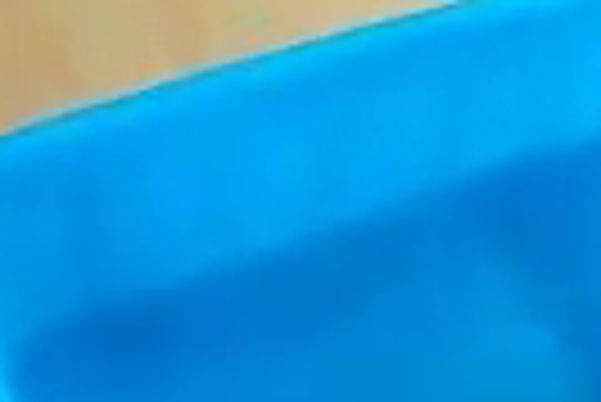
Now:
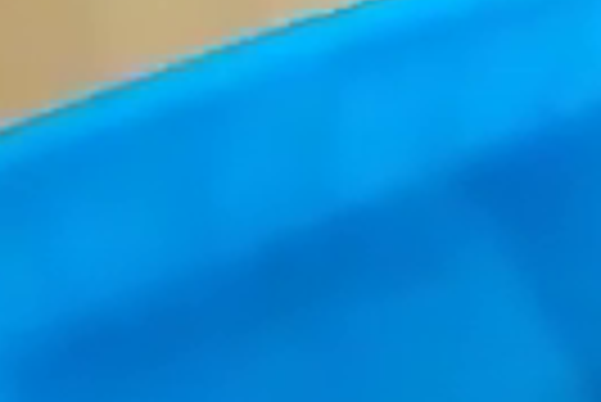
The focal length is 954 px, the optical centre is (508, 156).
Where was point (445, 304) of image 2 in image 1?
[451, 307]
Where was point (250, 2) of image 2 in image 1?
hidden
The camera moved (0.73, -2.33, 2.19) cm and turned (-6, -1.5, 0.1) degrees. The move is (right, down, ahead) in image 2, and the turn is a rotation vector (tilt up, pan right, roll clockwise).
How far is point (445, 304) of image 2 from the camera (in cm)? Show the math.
Same point in image 1: (451, 307)
Lens distortion: small
With the camera's turn undone = (451, 307) rotated by (6, 1.5, -0.1) degrees = (477, 206)
Shift in y = 206 − 304 = -98 px
Pixels from centre = 206 − 156 = 50 px
Depth = (focal length × move down − pixels from centre × move ahead) / shift = (954 × (-2.33) − 50 × 2.19) / (-98) = (-2222.82 − 109.5) / (-98) = -2332.32 / (-98) = 23.8 cm
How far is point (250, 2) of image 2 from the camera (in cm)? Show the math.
Same point in image 1: hidden, so can't triangulate
Depth by eye ≈ 115.2 cm
